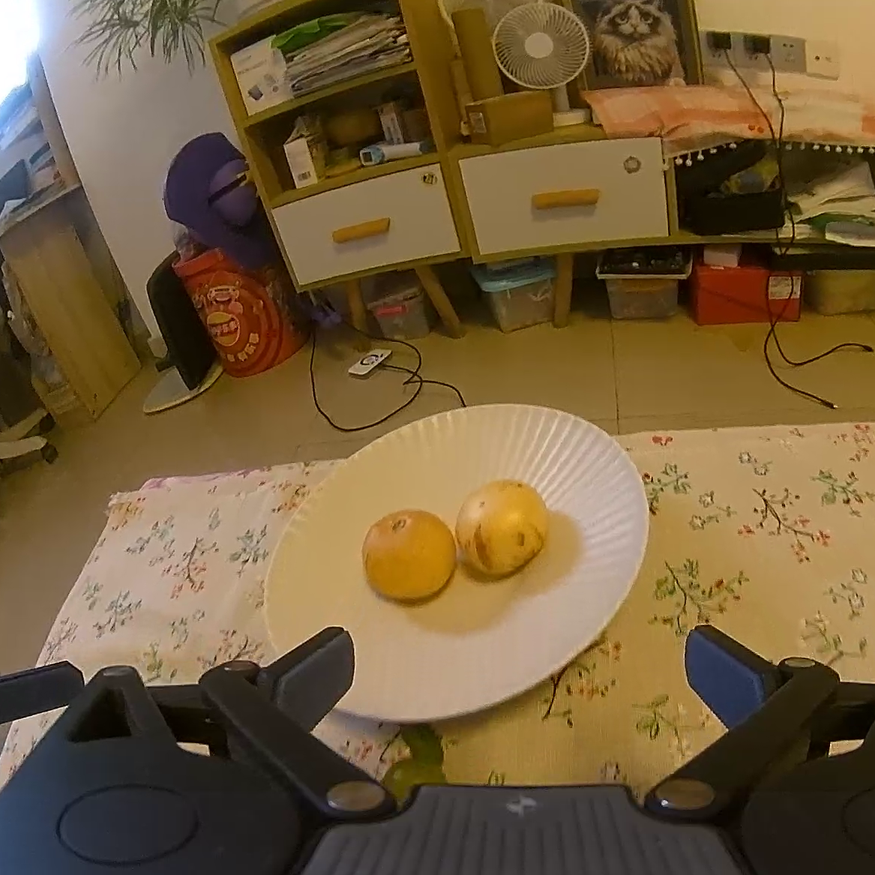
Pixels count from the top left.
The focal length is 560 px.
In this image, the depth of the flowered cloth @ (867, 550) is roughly 0.27 m.
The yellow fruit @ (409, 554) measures 0.05 m across.
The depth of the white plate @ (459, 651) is 0.26 m.
